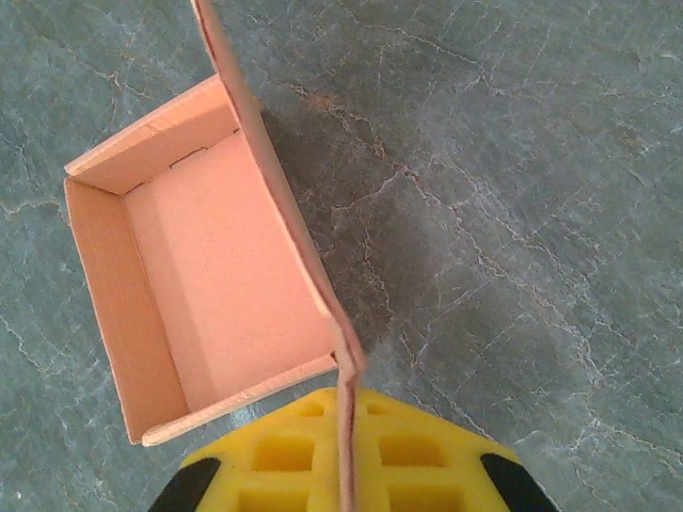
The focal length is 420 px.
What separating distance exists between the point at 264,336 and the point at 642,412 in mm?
179

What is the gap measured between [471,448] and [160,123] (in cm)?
21.4

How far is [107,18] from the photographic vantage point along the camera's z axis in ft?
0.935

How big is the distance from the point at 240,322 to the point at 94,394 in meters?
0.113

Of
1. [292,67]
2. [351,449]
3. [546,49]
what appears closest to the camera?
[351,449]

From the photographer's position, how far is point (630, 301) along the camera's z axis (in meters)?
0.181

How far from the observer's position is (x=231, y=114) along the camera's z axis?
231mm

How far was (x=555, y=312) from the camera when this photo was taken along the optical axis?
18.9 centimetres

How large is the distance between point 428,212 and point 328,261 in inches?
2.28

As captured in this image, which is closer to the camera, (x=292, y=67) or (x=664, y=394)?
(x=664, y=394)

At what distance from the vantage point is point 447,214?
0.680 feet

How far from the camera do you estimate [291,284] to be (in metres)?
0.223

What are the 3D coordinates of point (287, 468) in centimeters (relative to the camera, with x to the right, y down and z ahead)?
(-1.0, 3.8, 7.3)

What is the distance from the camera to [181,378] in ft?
0.763

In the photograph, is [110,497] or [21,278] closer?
[110,497]

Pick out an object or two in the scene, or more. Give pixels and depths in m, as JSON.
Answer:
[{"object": "tray", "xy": [219, 277], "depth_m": 0.235}, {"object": "card", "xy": [344, 427], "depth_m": 0.073}]

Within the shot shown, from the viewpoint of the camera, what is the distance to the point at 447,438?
2.71 inches

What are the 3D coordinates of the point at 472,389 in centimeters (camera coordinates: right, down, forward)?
(6.0, 6.5, 19.6)
